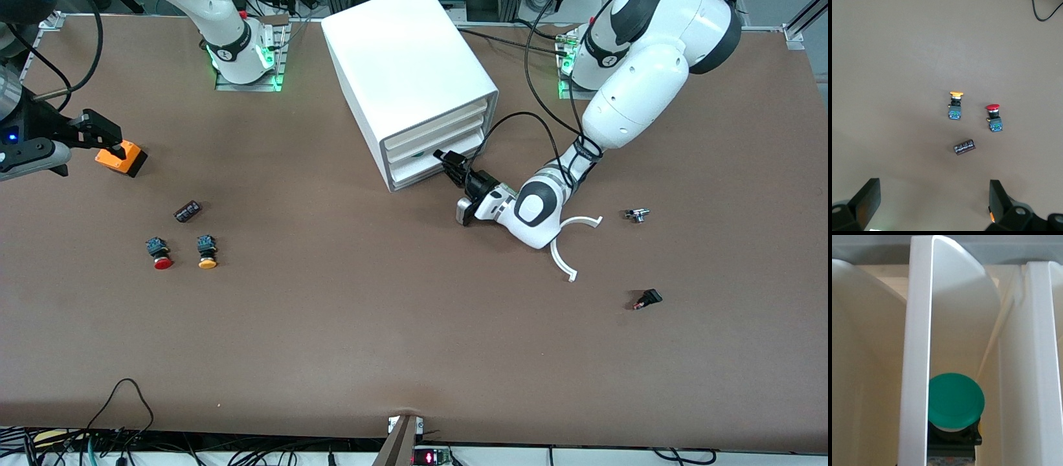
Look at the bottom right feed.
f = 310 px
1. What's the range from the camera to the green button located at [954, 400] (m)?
0.190 m.
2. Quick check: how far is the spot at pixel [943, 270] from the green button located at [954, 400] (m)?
0.080 m.
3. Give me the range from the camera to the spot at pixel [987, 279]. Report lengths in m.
0.193 m.
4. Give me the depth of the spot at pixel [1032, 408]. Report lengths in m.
0.159 m.
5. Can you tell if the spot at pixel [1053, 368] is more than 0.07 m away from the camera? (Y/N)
Y.
